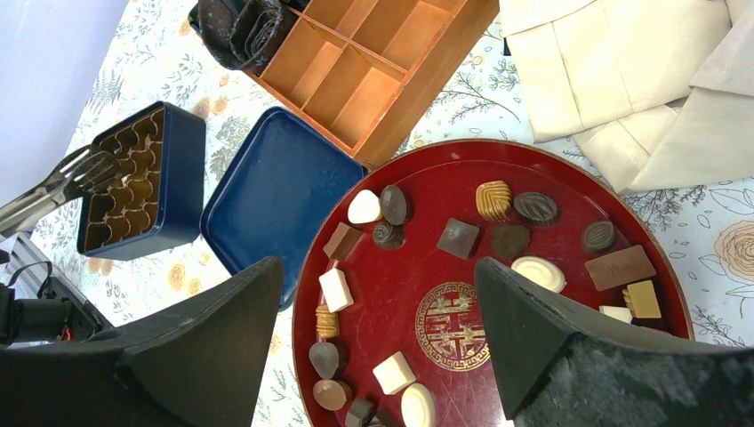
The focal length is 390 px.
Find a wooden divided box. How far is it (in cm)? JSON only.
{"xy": [370, 55], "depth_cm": 36.2}
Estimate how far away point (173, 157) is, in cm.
48.0
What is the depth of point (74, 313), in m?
0.58
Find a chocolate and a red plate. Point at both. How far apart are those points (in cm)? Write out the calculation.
Chocolate: at (538, 209), depth ~ 28.7 cm
Red plate: at (412, 316), depth ~ 33.0 cm
Difference across the image ~ 12.8 cm
Depth difference = 33.0 - 28.7 = 4.3 cm
Distance = sqrt(difference across the image**2 + depth difference**2) = sqrt(12.8**2 + 4.3**2) = 13.5 cm
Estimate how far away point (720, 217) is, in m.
0.25
